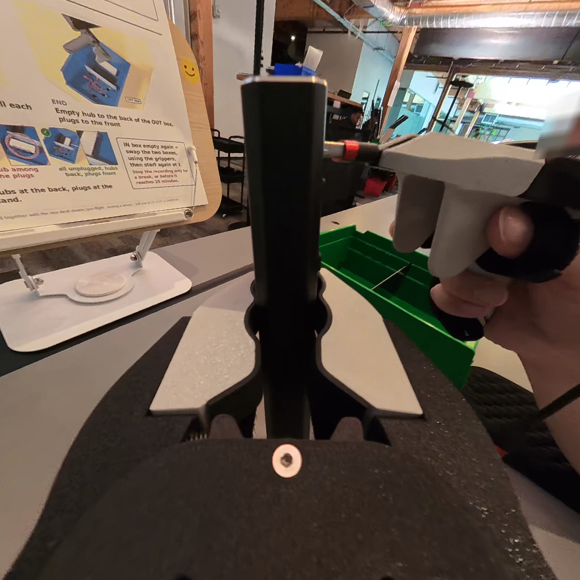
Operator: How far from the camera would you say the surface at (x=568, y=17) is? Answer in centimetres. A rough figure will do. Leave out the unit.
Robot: 348
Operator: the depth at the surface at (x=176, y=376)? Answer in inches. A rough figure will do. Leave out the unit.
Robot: 3
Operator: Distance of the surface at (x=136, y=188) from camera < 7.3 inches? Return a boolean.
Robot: false
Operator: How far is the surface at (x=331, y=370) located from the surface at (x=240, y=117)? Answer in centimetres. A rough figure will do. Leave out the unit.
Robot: 595
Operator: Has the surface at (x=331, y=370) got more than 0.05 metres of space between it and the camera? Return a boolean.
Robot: true
